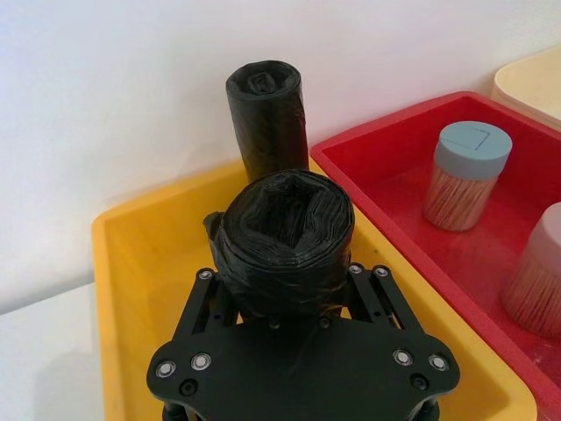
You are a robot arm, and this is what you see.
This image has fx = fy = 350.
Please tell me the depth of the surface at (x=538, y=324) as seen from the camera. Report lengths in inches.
9in
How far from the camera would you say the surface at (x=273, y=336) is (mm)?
115mm
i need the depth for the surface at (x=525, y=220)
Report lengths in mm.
307mm
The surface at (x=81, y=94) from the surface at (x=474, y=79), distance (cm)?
36cm
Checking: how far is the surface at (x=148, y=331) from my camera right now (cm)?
25cm
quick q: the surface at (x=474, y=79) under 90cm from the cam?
Yes
